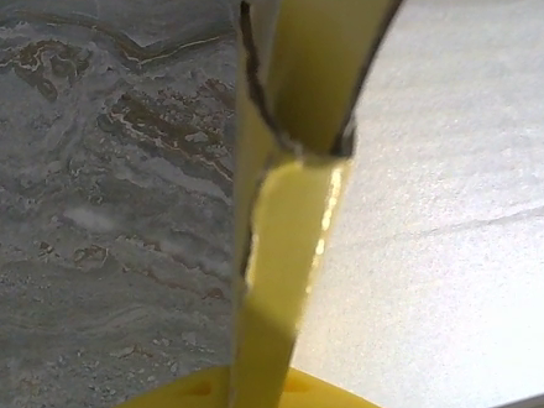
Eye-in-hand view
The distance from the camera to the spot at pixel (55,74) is 34 centimetres.
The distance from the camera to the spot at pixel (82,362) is 29 centimetres.
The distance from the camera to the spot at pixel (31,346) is 29 centimetres.
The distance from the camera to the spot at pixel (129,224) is 32 centimetres.
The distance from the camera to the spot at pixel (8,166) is 31 centimetres.
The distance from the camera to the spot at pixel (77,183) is 32 centimetres.
